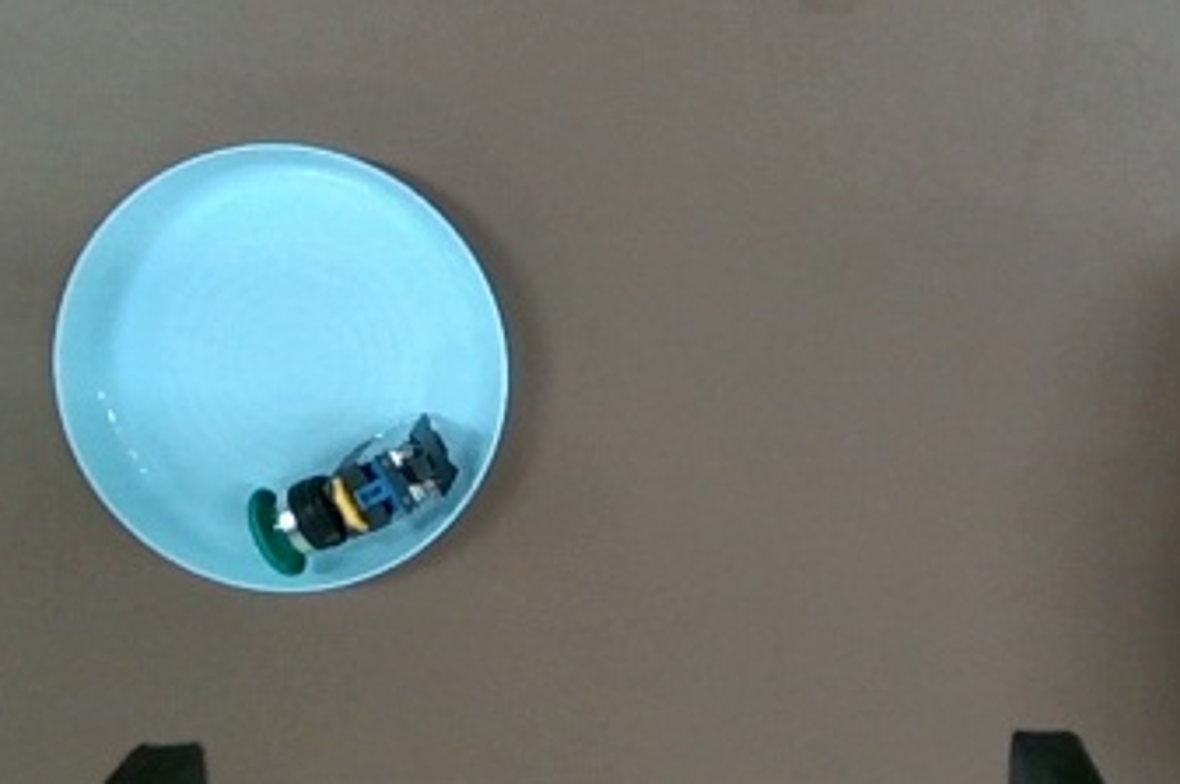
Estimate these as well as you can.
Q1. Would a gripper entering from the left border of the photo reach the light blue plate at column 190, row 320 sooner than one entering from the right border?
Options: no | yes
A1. yes

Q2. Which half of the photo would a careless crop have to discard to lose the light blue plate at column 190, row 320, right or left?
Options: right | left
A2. left

